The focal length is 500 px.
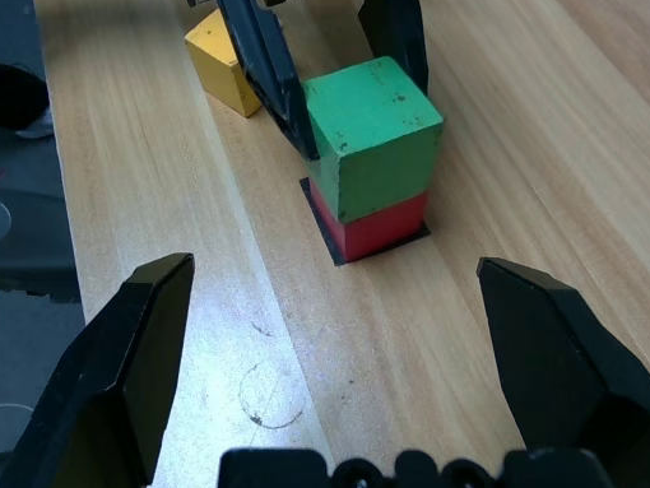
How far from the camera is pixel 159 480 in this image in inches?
7.88

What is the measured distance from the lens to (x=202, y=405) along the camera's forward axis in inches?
8.41

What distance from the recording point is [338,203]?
193 mm

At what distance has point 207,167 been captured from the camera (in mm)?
271

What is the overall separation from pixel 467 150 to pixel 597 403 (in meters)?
0.201

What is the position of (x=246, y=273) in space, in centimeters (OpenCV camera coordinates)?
(-3.8, 1.4, 24.1)

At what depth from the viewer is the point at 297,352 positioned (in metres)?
0.223

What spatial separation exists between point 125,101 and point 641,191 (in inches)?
11.09

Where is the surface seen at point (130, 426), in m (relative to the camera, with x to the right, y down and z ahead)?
(-0.032, 0.030, 0.081)

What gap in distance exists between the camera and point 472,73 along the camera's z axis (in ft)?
0.952

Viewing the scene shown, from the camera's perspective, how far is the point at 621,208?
24.7 cm

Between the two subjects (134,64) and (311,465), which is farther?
(134,64)

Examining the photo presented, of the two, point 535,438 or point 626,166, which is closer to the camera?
point 535,438

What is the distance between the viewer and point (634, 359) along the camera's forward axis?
0.284 ft

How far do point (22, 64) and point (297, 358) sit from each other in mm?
1381

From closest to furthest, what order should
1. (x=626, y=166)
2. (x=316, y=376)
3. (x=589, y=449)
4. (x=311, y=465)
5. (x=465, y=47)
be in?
(x=311, y=465)
(x=589, y=449)
(x=316, y=376)
(x=626, y=166)
(x=465, y=47)

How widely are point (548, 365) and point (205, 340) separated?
163 millimetres

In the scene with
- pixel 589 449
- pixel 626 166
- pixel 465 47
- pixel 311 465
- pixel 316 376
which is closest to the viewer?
pixel 311 465

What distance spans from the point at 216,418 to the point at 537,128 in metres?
0.217

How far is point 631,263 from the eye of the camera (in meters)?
0.234

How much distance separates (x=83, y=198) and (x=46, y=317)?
34.31 inches

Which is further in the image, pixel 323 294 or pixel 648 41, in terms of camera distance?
pixel 648 41

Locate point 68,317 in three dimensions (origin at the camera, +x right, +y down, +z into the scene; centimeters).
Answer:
(-52.5, 15.1, 99.0)
